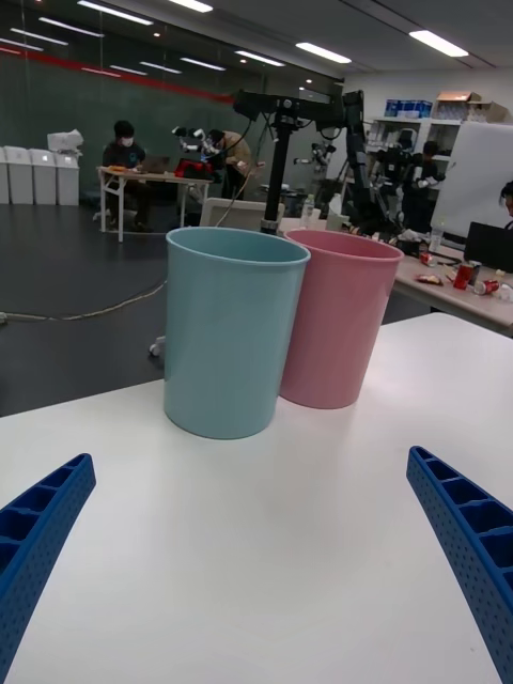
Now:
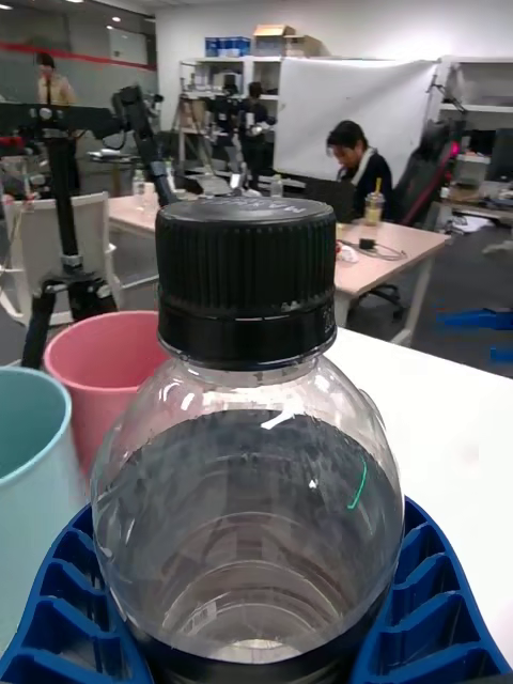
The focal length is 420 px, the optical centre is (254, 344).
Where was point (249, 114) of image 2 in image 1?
[418, 168]
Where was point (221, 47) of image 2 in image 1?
[401, 109]
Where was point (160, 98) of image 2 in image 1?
[333, 149]
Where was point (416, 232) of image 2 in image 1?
out of view
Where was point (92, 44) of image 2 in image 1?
hidden
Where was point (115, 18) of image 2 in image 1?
[308, 80]
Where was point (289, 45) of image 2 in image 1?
[472, 110]
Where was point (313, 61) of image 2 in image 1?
[495, 126]
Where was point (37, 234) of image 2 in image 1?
hidden
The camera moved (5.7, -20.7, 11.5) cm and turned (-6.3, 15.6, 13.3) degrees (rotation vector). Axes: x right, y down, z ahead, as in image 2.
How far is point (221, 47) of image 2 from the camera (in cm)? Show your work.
Match in image 1: (401, 109)
Lens distortion: small
Corrected for the turn = (401, 109) rotated by (6.3, -15.6, -13.3) degrees = (224, 40)
Disparity in y = 40 - 47 = -7 px, too small to triangulate
Depth by eye ≈ 668.2 cm
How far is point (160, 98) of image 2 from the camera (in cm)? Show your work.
Match in image 1: (333, 149)
Lens distortion: small
Corrected for the turn = (333, 149) rotated by (6.3, -15.6, -13.3) degrees = (164, 89)
Disparity in y = 89 - 98 = -9 px, too small to triangulate
Depth by eye ≈ 722.4 cm
